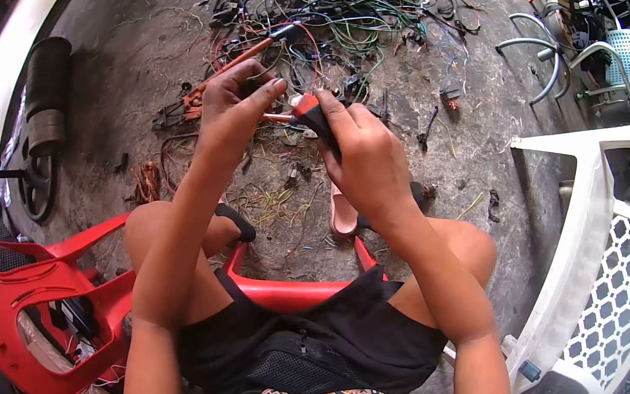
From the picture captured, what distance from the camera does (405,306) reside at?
32.7 cm

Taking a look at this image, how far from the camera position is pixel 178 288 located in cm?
25.9

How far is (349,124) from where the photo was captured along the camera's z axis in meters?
0.228

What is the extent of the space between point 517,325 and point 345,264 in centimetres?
118.3

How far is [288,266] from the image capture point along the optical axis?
32.82 inches

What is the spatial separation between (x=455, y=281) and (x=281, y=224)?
644mm

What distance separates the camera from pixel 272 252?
0.826 metres

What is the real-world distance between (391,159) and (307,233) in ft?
2.055

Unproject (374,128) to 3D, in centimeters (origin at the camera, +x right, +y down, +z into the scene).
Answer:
(5.5, -6.3, 22.7)

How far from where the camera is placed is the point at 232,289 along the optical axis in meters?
0.406

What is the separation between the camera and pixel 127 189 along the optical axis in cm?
77.8

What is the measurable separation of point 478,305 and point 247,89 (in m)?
0.340

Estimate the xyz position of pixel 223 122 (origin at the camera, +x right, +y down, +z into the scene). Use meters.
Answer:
(-0.079, -0.064, 0.206)

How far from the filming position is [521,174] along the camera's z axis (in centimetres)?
89.6

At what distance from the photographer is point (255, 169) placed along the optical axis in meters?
0.805

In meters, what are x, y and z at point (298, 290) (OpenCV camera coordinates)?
(-0.029, 0.159, 0.419)

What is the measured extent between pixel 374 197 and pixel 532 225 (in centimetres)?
123.2

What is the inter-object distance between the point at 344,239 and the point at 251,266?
12.65 inches
